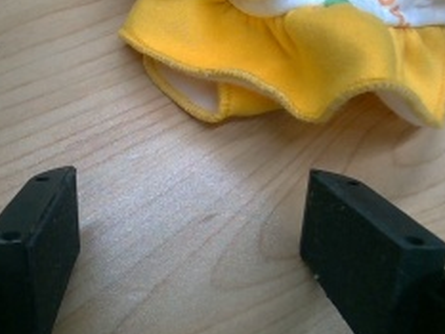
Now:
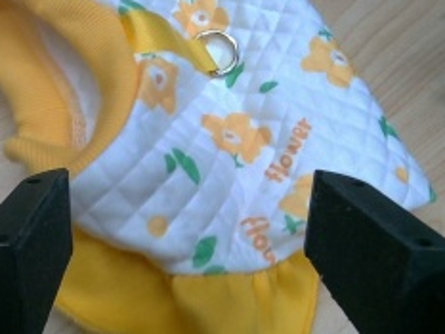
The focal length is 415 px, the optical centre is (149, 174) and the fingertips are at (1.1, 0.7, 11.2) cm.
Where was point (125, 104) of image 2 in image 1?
out of view
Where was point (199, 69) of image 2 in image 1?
out of view
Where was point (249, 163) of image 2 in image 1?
out of view
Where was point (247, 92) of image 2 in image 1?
out of view
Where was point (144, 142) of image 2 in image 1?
out of view
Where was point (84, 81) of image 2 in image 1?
out of view
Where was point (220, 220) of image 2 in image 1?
out of view
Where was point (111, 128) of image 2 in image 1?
out of view
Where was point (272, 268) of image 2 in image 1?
[400, 27]
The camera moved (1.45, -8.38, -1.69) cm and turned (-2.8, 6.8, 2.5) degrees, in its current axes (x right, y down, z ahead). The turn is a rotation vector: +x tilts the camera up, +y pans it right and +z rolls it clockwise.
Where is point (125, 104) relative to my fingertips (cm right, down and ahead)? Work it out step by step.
Same point in image 1: out of view, so can't triangulate
Depth ≈ 14.0 cm
Right of the camera = (x - centre x) × depth / focal length = (125 - 149) × 14.0 / 415 = -0.8 cm
Down from the camera = (y - centre y) × depth / focal length = (104 - 174) × 14.0 / 415 = -2.4 cm
From the fingertips = (right, down, depth) - fingertips = (-0.8, -2.4, 14.0) - (1.1, 0.7, 11.2) = (-1.9, -3.1, 2.8) cm
Between the fingers? no
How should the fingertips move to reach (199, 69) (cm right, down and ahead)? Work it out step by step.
Same point in image 1: out of view, so can't triangulate
Depth ≈ 18.4 cm
Right of the camera = (x - centre x) × depth / focal length = (199 - 149) × 18.4 / 415 = 2.2 cm
Down from the camera = (y - centre y) × depth / focal length = (69 - 174) × 18.4 / 415 = -4.7 cm
From the fingertips = (right, down, depth) - fingertips = (2.2, -4.7, 18.4) - (1.1, 0.7, 11.2) = (1.1, -5.4, 7.2) cm
Between the fingers? no
